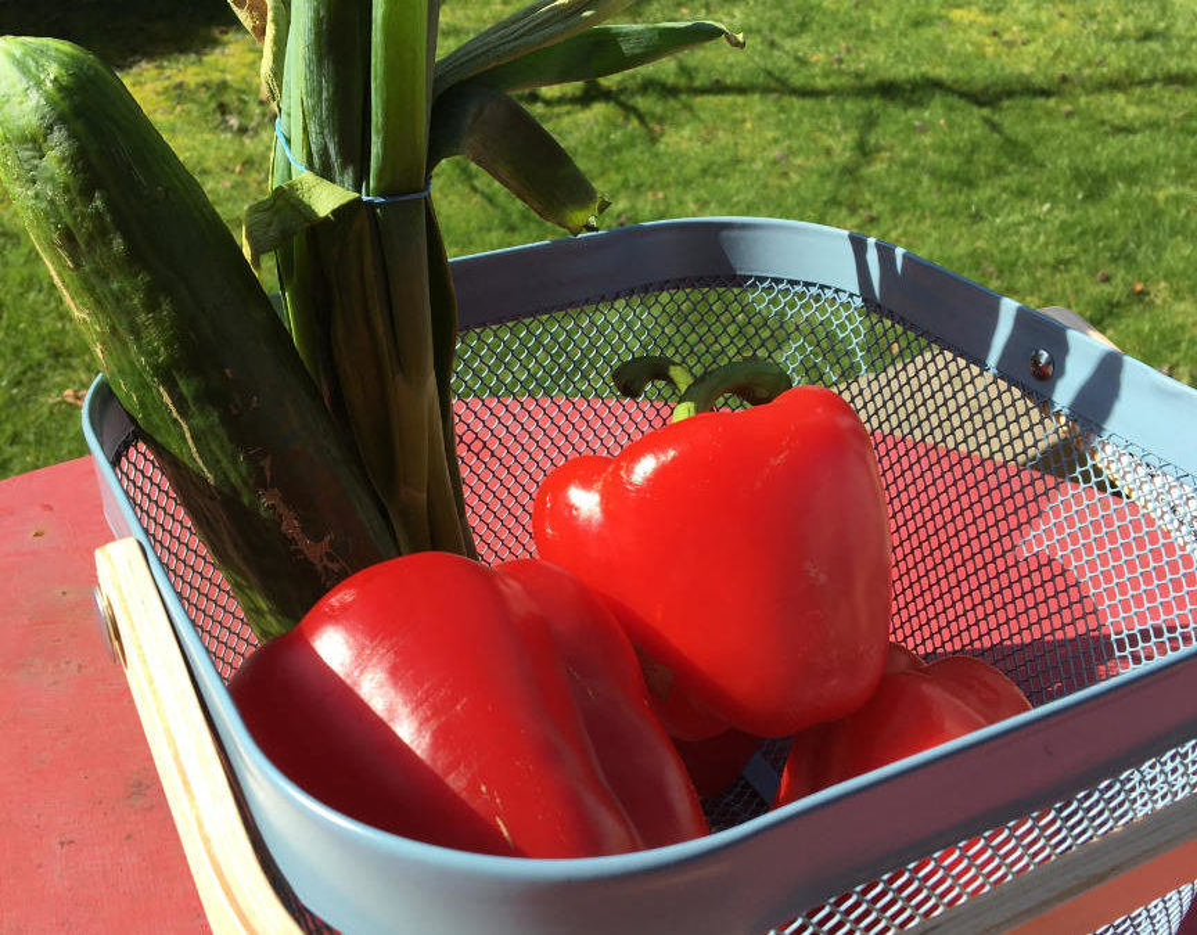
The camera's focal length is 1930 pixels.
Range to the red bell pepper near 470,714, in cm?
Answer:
38.8
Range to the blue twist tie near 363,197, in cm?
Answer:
44.6
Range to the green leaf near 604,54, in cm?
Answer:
48.4
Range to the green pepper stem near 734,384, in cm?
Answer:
51.0
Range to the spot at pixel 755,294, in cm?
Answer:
54.8
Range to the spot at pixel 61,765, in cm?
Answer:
52.7
